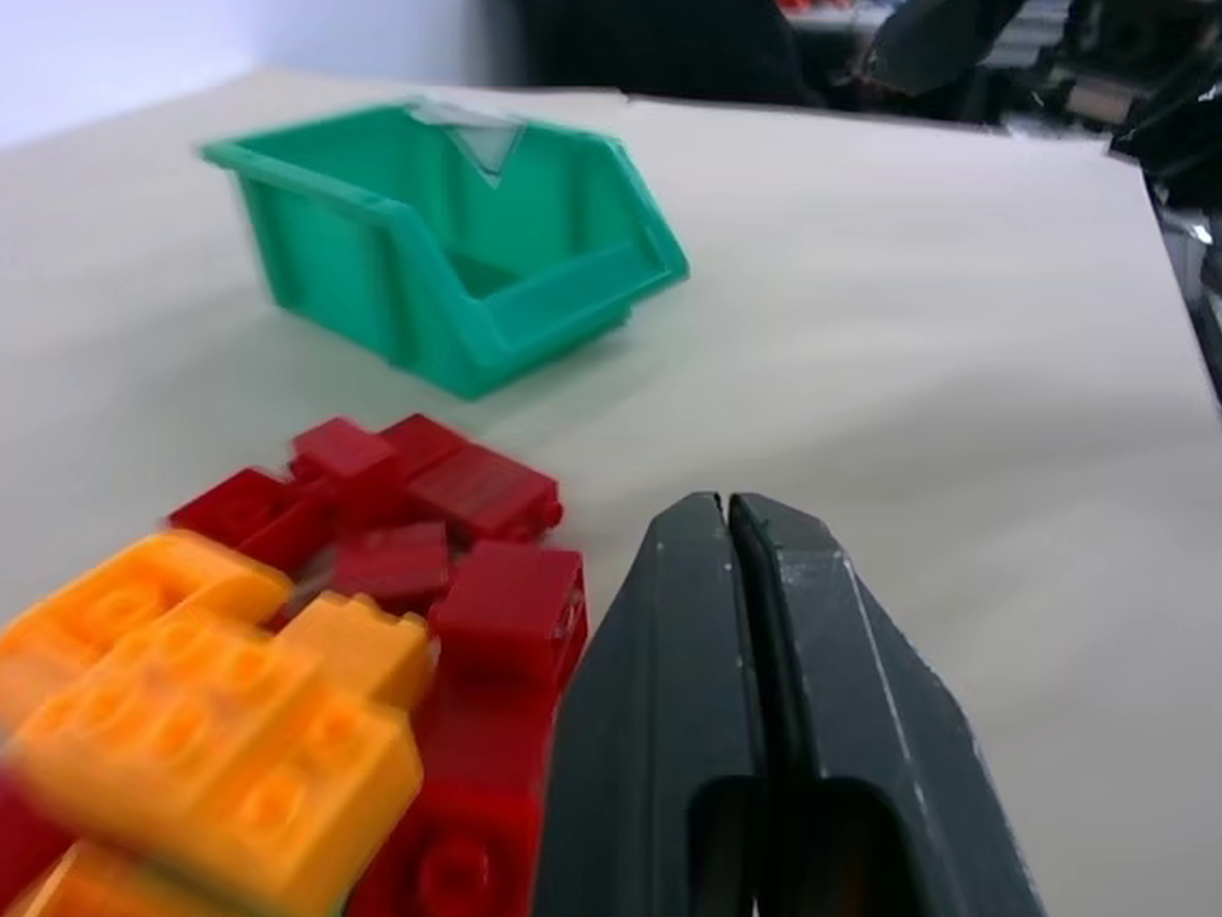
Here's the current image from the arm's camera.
Input: Could a parallel gripper set to 7 cm close around the green block at (442, 207)? Write 1 for yes and 0 for no.
Output: 0
